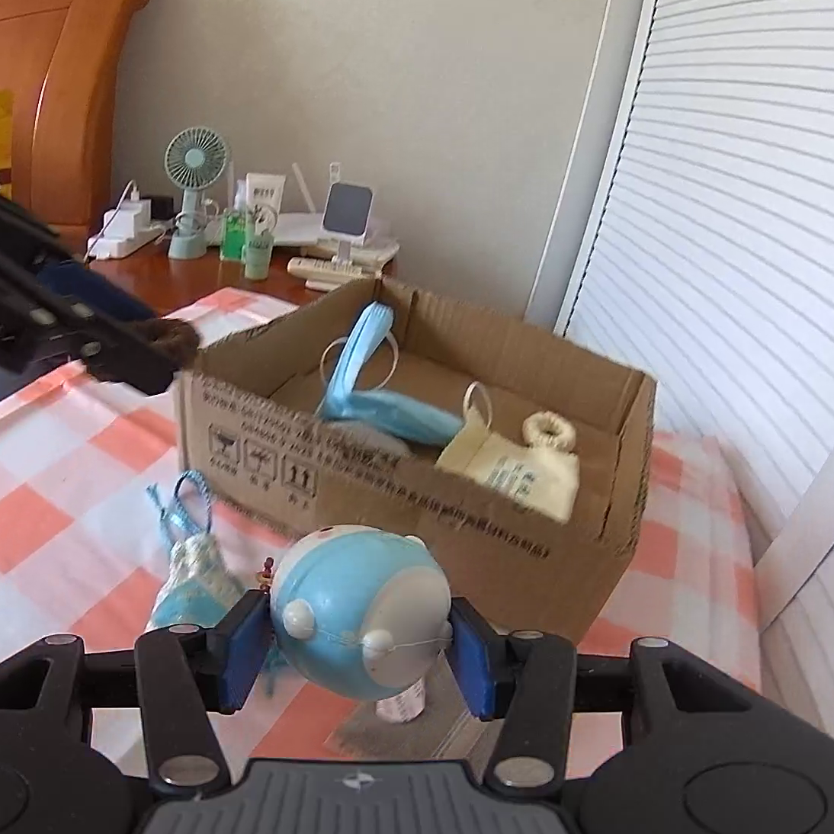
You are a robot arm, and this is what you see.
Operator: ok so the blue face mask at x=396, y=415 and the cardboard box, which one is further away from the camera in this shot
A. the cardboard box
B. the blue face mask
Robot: B.
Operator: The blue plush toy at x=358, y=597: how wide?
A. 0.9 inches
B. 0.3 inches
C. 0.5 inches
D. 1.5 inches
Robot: D.
